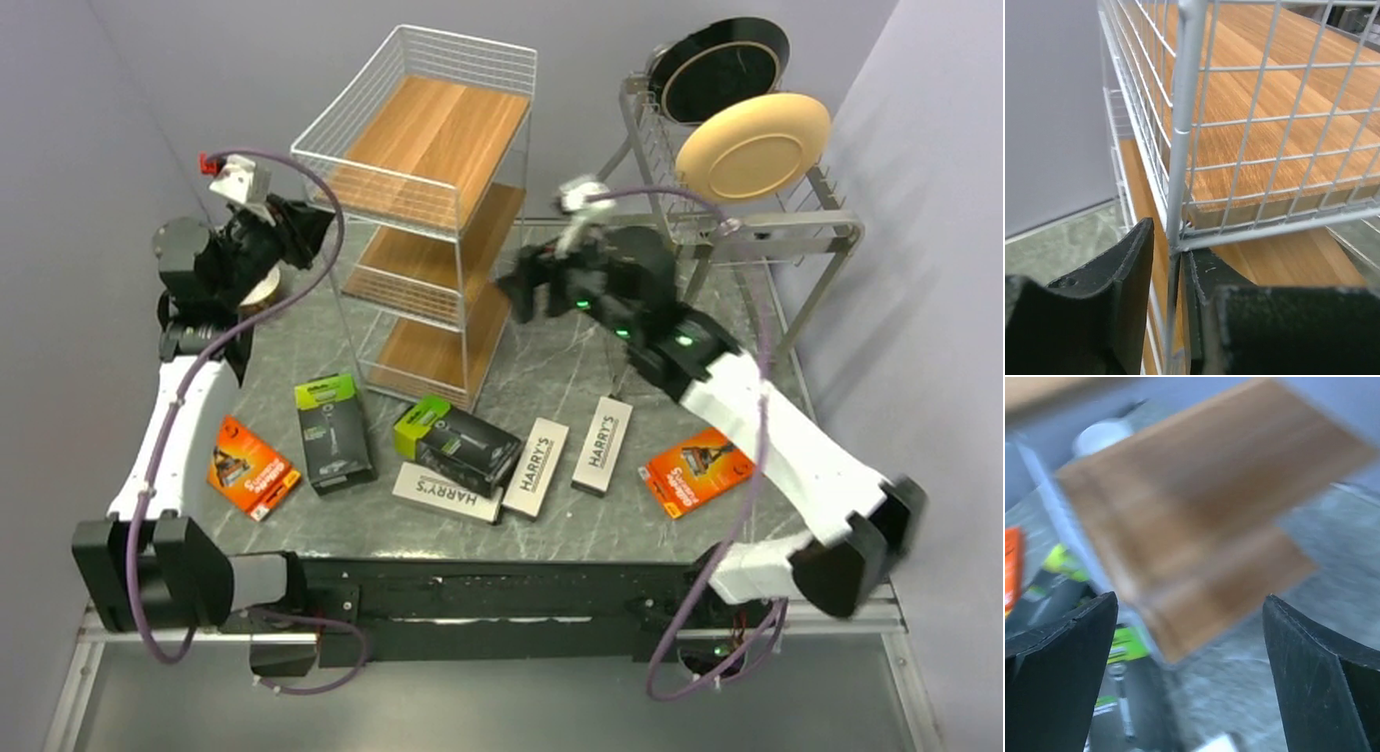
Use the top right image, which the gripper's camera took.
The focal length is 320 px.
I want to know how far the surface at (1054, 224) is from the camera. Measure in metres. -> 0.604
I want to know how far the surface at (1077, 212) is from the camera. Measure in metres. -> 0.635
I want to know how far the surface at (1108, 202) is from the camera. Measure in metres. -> 0.666
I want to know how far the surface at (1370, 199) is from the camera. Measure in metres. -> 0.165
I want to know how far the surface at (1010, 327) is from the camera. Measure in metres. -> 0.030
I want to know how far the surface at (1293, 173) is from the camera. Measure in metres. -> 0.158
